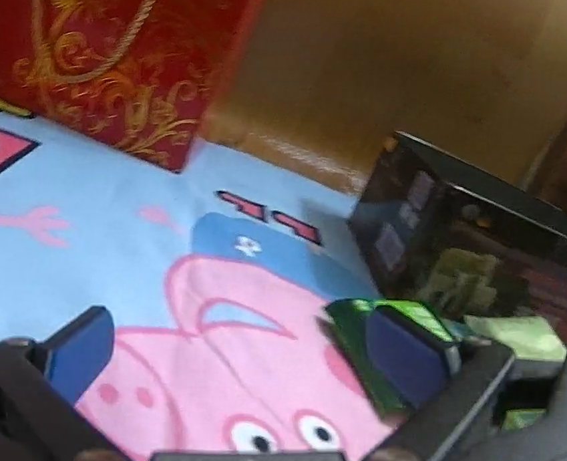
Camera-to-spot at pixel x=185, y=201 range? (in m) Just the number. 0.314
Which is the closer of the two, the spot at pixel x=141, y=313 or the spot at pixel x=323, y=215? spot at pixel x=141, y=313
Straight-line distance, the spot at pixel x=185, y=201 to the spot at pixel x=306, y=41? (in m) Just the number. 0.215
Is it the case that the spot at pixel x=31, y=39 is closer to the camera than the spot at pixel x=304, y=405? No.
